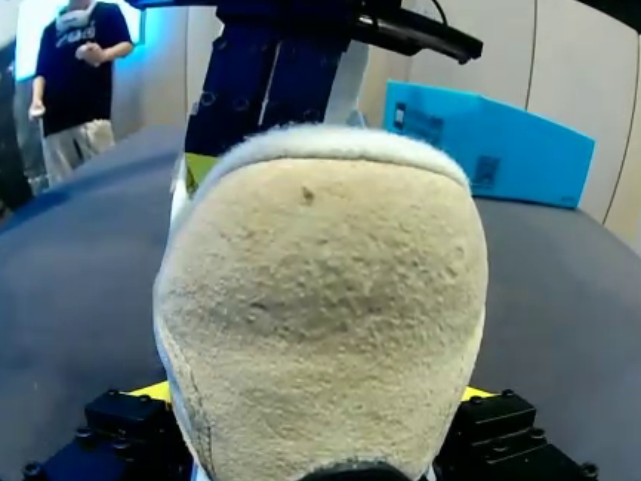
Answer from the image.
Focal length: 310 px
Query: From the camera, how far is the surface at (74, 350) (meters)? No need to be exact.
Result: Close to 0.13 m.
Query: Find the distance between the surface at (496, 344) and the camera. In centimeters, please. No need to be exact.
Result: 17 cm from the camera.
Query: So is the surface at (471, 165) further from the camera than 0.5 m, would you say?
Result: no
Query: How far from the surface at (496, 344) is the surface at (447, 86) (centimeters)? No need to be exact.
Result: My estimate is 194 cm.
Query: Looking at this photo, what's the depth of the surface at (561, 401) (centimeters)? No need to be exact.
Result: About 12 cm from the camera.
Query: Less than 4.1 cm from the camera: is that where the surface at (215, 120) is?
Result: no
